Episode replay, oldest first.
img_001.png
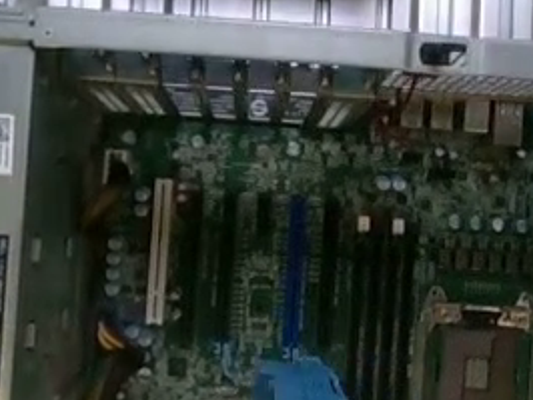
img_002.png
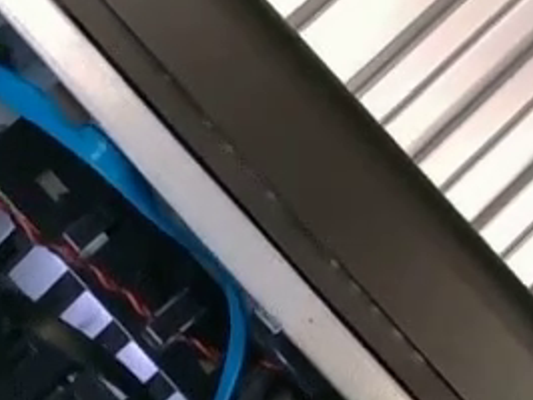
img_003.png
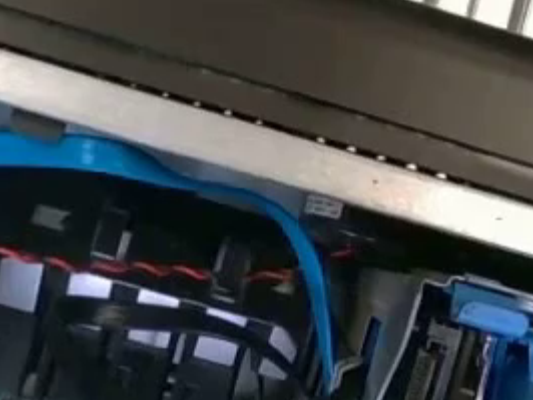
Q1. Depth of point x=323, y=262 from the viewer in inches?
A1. 9

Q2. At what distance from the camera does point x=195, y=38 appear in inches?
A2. 6

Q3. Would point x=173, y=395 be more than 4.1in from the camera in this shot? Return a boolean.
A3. true

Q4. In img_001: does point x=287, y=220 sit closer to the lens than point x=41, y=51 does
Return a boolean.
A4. false

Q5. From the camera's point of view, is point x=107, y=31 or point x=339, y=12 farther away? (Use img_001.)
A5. point x=339, y=12

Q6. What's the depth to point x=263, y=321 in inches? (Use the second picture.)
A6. 8

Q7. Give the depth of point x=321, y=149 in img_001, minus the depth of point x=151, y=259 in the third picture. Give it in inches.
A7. 10

